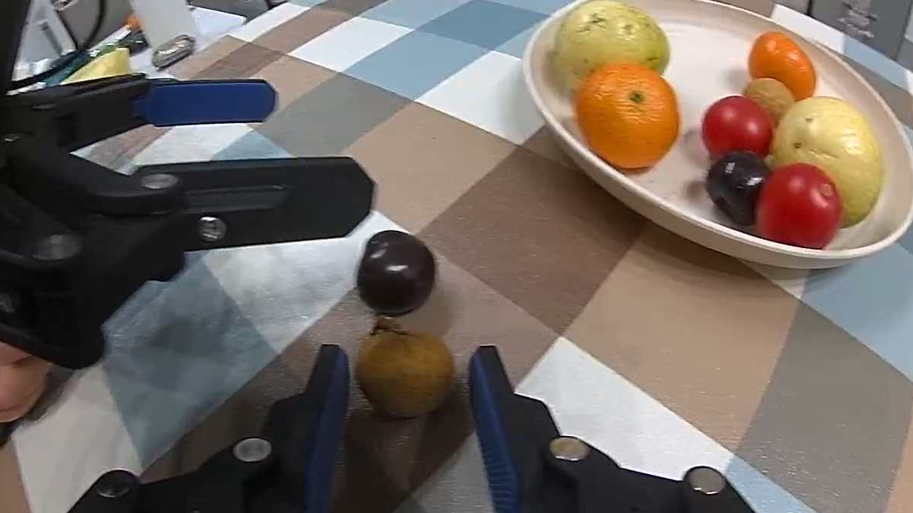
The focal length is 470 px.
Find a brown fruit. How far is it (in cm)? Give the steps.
Pixel: (406, 372)
Opposite edges: (391, 415), (416, 331)
Size in the image = √((416 − 391)² + (415 − 331)²) = 88 px
Real size ≈ 2.4 cm
Distance from the camera = focal length × real size / size in the image = 470 × 2.4 / 88 = 12.8 cm
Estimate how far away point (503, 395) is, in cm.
9.9
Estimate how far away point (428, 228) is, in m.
0.190
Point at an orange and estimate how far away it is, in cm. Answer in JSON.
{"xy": [627, 114], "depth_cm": 15.8}
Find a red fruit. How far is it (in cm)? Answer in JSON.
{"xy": [797, 204], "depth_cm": 11.0}
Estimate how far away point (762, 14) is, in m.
0.276
